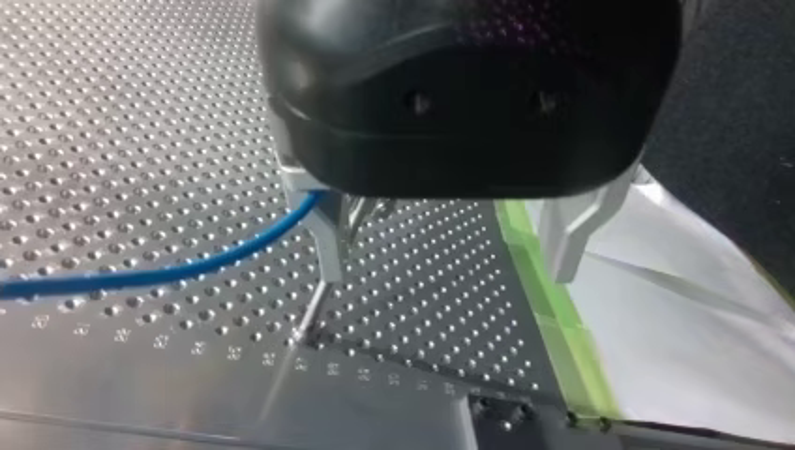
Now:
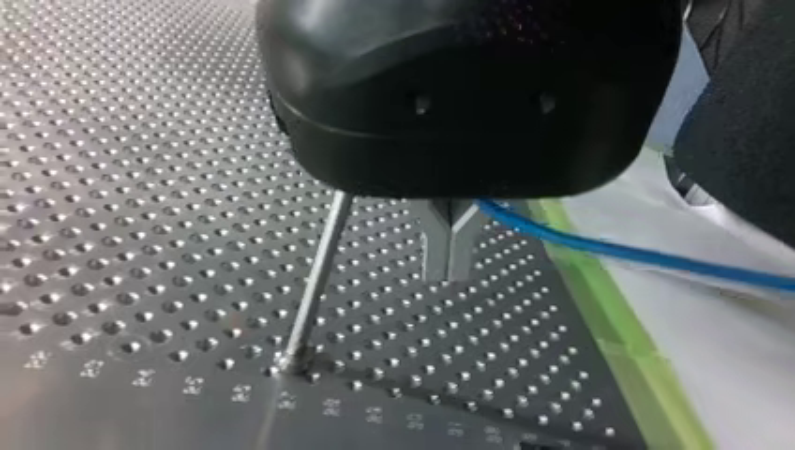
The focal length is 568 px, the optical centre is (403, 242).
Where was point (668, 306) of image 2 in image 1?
[596, 285]
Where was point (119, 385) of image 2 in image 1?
[184, 352]
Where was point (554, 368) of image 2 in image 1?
[498, 337]
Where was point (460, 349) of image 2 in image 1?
[428, 323]
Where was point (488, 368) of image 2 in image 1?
[448, 338]
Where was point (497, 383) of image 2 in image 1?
[455, 349]
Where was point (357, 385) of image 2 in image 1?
[351, 352]
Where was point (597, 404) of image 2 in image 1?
[528, 365]
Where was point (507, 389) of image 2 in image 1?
[462, 354]
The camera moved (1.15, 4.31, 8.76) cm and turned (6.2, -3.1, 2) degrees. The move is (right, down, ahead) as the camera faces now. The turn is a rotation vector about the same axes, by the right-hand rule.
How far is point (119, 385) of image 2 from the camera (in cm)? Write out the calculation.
Match in image 1: (184, 352)
Lens distortion: small
Without the rotation = (184, 352) rotated by (-6.2, 3.1, -2) degrees = (218, 422)
Parallax in x = 218 - 119 = 99 px
Pixels from centre = 218 - 403 = -185 px
Depth = (focal length × move right - pixels from centre × move ahead) / parallax = (568 × 1.15 - (-185) × 8.76) / 99 = (653.2 - (-1620.6)) / 99 = 2273.8 / 99 = 23.0 cm
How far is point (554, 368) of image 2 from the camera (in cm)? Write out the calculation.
Match in image 1: (498, 337)
Lens distortion: small
Without the rotation = (498, 337) rotated by (-6.2, 3.1, -2) degrees = (537, 399)
Parallax in y = 399 - 368 = 31 px
Pixels from centre = 399 - 242 = 157 px
Depth = (focal length × move down - pixels from centre × move ahead) / parallax = (568 × 4.31 - 157 × 8.76) / 31 = (2448.08 - 1375.32) / 31 = 1072.76 / 31 = 34.6 cm
